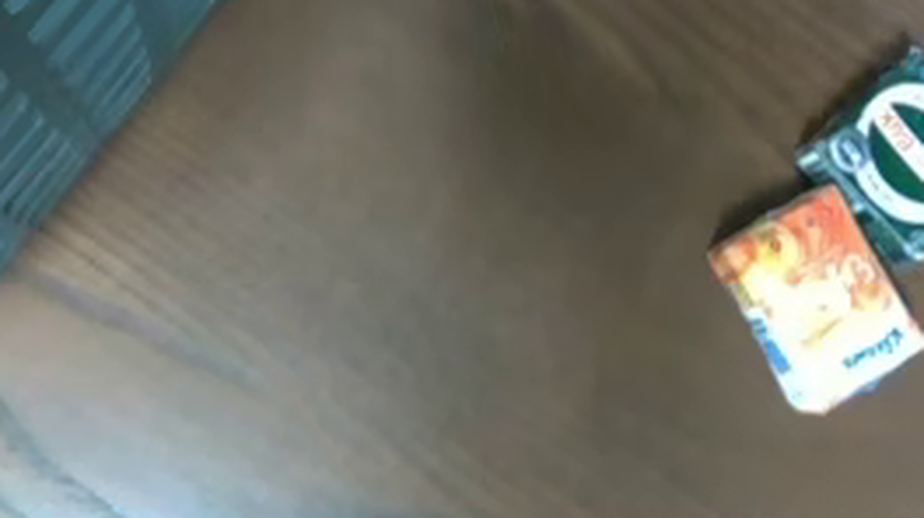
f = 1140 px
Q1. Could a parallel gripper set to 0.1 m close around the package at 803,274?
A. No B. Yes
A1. B. Yes

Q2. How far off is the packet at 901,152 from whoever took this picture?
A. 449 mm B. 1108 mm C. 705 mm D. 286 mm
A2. A. 449 mm

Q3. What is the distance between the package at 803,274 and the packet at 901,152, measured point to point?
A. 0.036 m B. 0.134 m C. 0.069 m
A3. C. 0.069 m

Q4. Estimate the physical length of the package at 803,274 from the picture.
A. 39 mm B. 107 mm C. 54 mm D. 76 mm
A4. D. 76 mm

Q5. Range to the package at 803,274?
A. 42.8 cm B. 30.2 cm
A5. A. 42.8 cm

